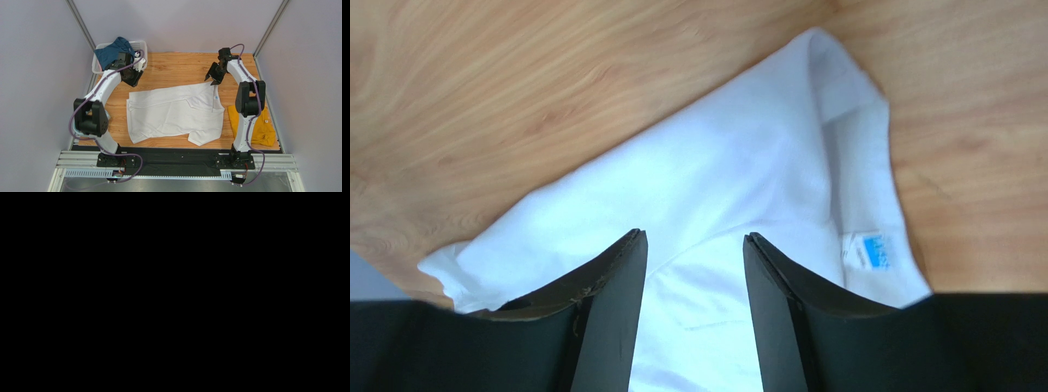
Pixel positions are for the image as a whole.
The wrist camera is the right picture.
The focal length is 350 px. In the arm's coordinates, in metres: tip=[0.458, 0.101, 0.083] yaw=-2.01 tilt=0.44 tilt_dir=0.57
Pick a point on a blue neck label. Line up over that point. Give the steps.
Blue neck label: pixel (872, 250)
Spot straight below the gripper: (733, 165)
Error right in the picture ≈ 0.082 m
Error up in the picture ≈ -0.041 m
Picture right, in the arm's axes = (cos(yaw), sin(yaw)) = (cos(-2.01), sin(-2.01)) = (-0.425, -0.905)
Picture up, in the arm's axes = (-sin(yaw), cos(yaw)) = (0.905, -0.425)
Move = error right · picture right + error up · picture up = 0.082 · (-0.425, -0.905) + (-0.041) · (0.905, -0.425) = (-0.072, -0.057) m
Target = tip + move = (0.458, 0.101) + (-0.072, -0.057) = (0.386, 0.044) m
Length of the move = √((-0.072)² + (-0.057)²) = 0.092 m
Lined up to begin with (within 0.02 m)? 0.092 ≥ 0.02, so no
